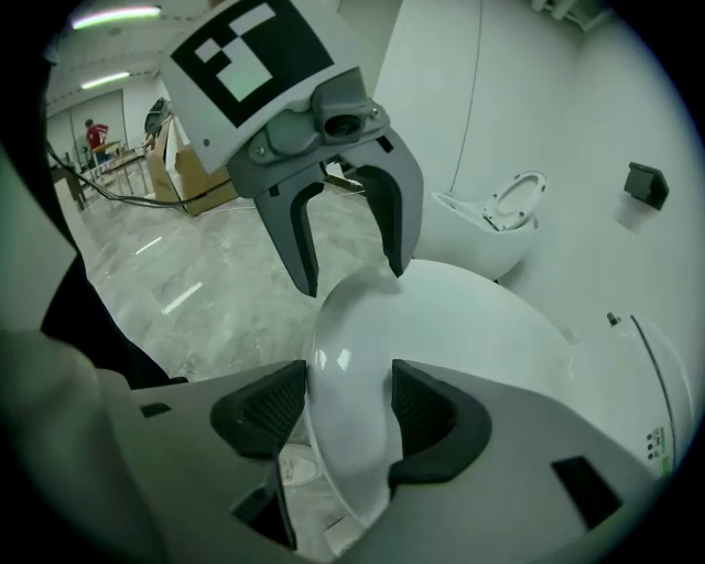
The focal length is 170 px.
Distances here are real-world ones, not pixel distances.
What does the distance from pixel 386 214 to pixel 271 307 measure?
579 millimetres

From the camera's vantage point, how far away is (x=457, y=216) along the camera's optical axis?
713 millimetres

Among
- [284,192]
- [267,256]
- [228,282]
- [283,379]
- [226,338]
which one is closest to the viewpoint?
[283,379]

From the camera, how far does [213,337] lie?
18.31 inches

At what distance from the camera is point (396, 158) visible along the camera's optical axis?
9.2 centimetres

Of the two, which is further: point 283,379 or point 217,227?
point 217,227

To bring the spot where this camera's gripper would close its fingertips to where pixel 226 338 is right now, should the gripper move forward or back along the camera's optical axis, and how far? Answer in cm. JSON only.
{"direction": "forward", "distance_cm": 36.9}

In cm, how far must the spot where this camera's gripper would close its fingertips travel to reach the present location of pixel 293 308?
54.1

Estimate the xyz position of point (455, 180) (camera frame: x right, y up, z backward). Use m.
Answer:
(0.916, 0.895, -1.194)

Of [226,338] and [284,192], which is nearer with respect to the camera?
[284,192]

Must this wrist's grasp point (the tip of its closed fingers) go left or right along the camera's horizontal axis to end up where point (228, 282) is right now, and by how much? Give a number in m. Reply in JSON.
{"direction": "left", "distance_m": 0.509}

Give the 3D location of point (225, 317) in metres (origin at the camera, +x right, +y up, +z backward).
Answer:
(-0.457, -0.130, -0.520)

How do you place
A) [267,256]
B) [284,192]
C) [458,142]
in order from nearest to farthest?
[284,192] < [267,256] < [458,142]

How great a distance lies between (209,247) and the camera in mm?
716

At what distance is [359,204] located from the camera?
1443 millimetres

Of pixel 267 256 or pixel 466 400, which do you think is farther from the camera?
pixel 267 256

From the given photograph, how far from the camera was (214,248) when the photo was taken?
720 mm

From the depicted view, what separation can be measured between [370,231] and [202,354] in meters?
1.128

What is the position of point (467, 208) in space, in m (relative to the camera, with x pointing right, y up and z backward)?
(0.759, 0.478, -0.910)

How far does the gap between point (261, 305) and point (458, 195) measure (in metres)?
1.706

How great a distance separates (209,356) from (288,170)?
2.065 feet

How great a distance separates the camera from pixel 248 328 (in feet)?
1.690

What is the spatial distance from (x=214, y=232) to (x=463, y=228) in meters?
1.359

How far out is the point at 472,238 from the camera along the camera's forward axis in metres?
0.730

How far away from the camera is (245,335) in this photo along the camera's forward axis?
0.498 meters

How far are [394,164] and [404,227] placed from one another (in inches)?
1.80

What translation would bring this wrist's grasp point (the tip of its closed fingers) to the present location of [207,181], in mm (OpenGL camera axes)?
(-982, 751, -731)
